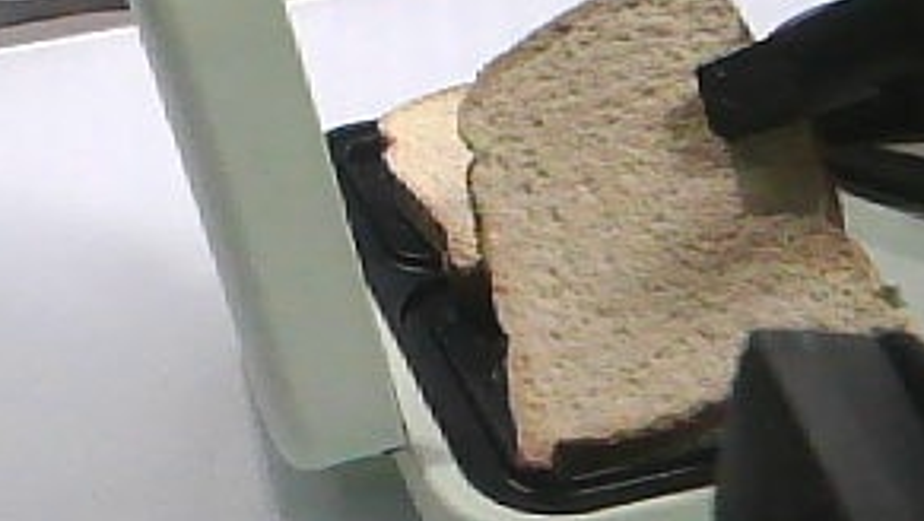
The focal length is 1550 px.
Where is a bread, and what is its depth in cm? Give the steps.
Pixel: (646, 243)
Opposite edges: (493, 300), (807, 134)
Size in the image = sqrt((807 - 493)**2 + (300 - 134)**2) = 355 px
True size ~ 9.8 cm
Distance from the camera = focal length * true size / size in the image = 1550 * 9.8 / 355 = 42.8 cm
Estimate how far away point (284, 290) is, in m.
0.36
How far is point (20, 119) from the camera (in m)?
0.81
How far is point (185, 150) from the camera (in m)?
0.36
